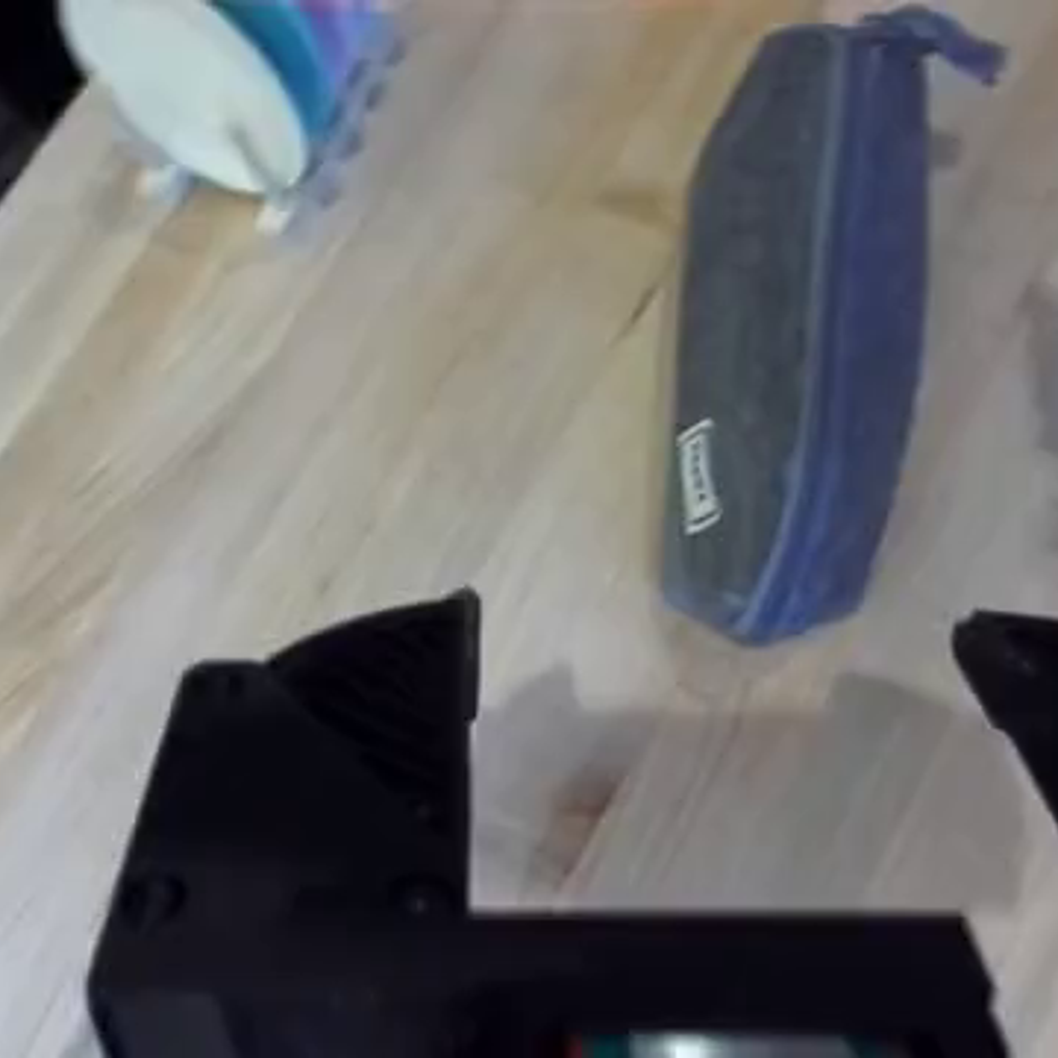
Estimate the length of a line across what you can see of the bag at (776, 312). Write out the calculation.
True size ≈ 9.3 cm
Edges: (679, 289), (922, 348)
Size in the image = √((922 − 679)² + (348 − 289)²) = 250 px
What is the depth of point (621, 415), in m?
0.434
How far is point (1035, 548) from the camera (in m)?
0.393
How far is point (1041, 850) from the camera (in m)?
0.370
